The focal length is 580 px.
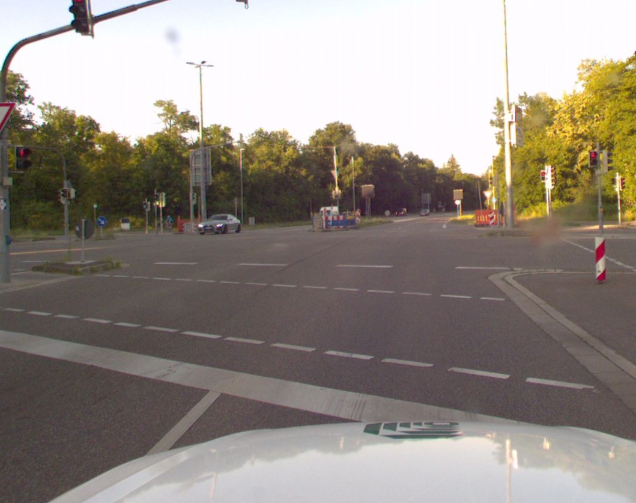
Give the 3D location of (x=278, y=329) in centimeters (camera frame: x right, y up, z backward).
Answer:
(-43, -93, -747)

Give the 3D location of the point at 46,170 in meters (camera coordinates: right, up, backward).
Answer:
(-33.25, 10.34, -78.28)

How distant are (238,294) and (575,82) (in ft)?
215

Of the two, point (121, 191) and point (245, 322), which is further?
point (121, 191)

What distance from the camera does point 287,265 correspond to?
15.1 m

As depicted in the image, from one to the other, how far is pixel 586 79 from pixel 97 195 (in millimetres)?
56781

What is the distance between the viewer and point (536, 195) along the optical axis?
56403 mm

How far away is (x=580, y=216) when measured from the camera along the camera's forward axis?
44581mm

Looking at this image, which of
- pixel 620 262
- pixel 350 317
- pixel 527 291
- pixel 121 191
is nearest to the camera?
pixel 350 317

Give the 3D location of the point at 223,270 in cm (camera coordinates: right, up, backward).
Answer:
(-218, -41, -1479)

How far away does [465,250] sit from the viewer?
54.4 feet

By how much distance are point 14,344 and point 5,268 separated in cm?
1262

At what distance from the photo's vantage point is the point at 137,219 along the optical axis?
68772 millimetres

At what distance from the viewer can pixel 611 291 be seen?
8725 mm

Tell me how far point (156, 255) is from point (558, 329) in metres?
16.5

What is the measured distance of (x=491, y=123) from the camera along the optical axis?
75.6m

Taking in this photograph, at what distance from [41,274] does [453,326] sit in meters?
12.3

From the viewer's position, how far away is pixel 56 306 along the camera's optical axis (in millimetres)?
10332

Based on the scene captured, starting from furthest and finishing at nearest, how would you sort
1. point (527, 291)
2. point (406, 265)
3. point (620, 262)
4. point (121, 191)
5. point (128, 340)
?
1. point (121, 191)
2. point (406, 265)
3. point (620, 262)
4. point (527, 291)
5. point (128, 340)

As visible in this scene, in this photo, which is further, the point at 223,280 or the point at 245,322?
the point at 223,280

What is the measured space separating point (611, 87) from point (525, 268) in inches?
1788

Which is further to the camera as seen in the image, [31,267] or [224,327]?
[31,267]

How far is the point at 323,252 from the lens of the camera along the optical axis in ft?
61.5
